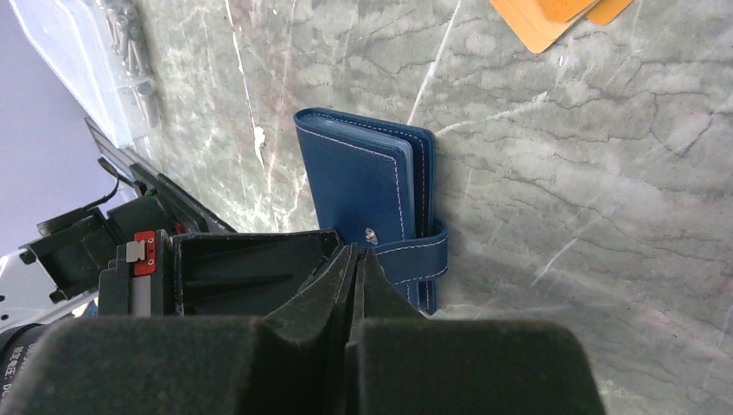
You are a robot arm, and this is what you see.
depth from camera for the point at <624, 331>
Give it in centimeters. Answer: 13.1 cm
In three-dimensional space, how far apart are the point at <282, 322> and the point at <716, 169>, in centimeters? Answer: 11.1 cm
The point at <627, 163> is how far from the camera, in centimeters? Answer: 10.6 cm
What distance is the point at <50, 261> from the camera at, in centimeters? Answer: 36.9 cm
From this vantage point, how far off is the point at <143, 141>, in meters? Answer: 0.455 m
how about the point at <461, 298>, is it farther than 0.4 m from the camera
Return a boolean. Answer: false
